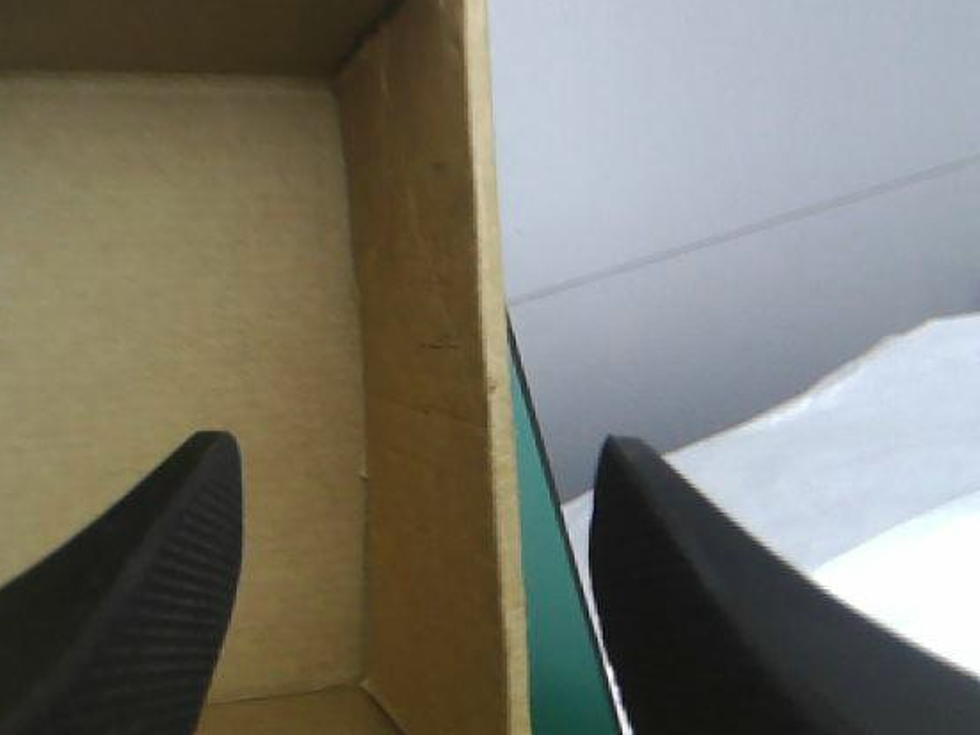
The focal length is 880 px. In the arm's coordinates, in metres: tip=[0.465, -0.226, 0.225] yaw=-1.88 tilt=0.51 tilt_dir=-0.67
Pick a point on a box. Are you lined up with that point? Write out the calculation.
Box: pixel (168, 155)
Where the gripper would land: (327, 432)
Gap right in the image: about -0.044 m
Gap up in the image: about 0.071 m
Image right, in the arm's axes = (cos(yaw), sin(yaw)) = (cos(-1.88), sin(-1.88)) = (-0.304, -0.953)
Image up, in the arm's axes = (-sin(yaw), cos(yaw)) = (0.953, -0.304)
Move = gap right * image right + gap up * image up = -0.044 * (-0.304, -0.953) + 0.071 * (0.953, -0.304) = (0.081, 0.020) m
New position = tip + move = (0.465, -0.226) + (0.081, 0.020) = (0.546, -0.206) m
Length of the move = sqrt(0.081^2 + 0.020^2) = 0.083 m
Lined up (within 0.02 m)? 0.083 >= 0.02, so no
